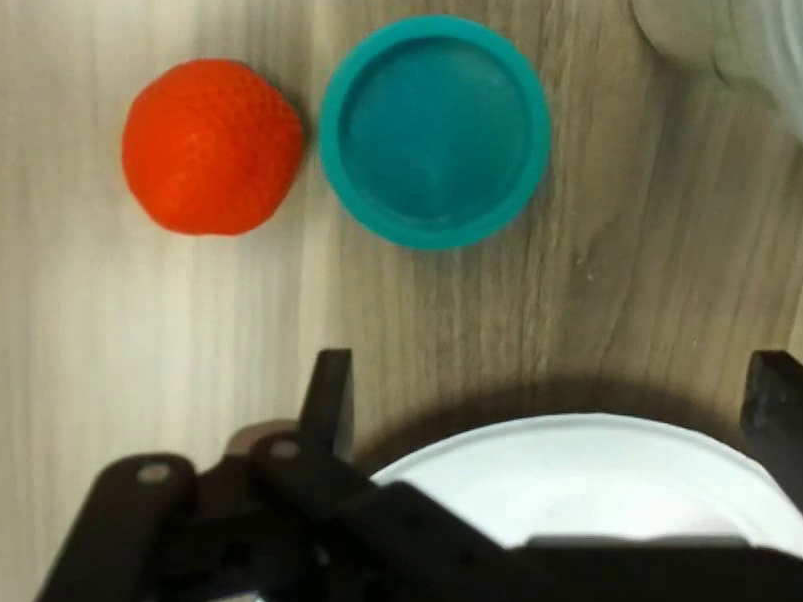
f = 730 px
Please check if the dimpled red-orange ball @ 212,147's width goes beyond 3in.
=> No
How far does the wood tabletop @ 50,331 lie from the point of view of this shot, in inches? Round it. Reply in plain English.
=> Its depth is about 9in.
